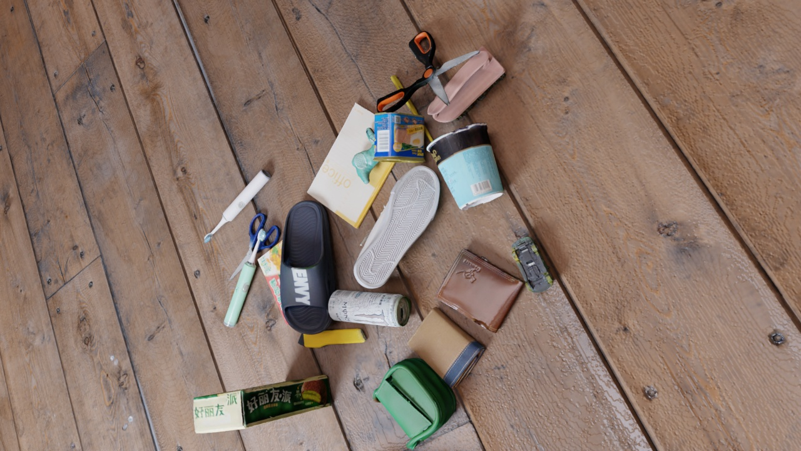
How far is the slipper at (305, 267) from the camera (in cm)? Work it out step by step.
Opposite edges: (308, 200), (308, 334)
Physical size parallel to the image plane ~ 25.5 cm
Size in pixels = 334 - 200 = 134 px
Focal length ~ 570 px
Distance from the camera = focal length * physical size / size in pixels = 570 * 25.5 / 134 = 108.5 cm
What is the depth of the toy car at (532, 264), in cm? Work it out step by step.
Opposite edges: (518, 239), (543, 291)
Physical size parallel to the image plane ~ 9.4 cm
Size in pixels = sqrt((543 - 518)**2 + (291 - 239)**2) = 58 px
Distance from the camera = focal length * physical size / size in pixels = 570 * 9.4 / 58 = 92.4 cm
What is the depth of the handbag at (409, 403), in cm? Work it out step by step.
Opposite edges: (392, 366), (438, 430)
Physical size parallel to the image plane ~ 13.5 cm
Size in pixels = sqrt((438 - 392)**2 + (430 - 366)**2) = 79 px
Distance from the camera = focal length * physical size / size in pixels = 570 * 13.5 / 79 = 97.4 cm
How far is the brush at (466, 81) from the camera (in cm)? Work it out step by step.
Opposite edges: (432, 118), (495, 58)
Physical size parallel to the image plane ~ 15.0 cm
Size in pixels = sqrt((495 - 432)**2 + (118 - 58)**2) = 87 px
Distance from the camera = focal length * physical size / size in pixels = 570 * 15.0 / 87 = 98.3 cm
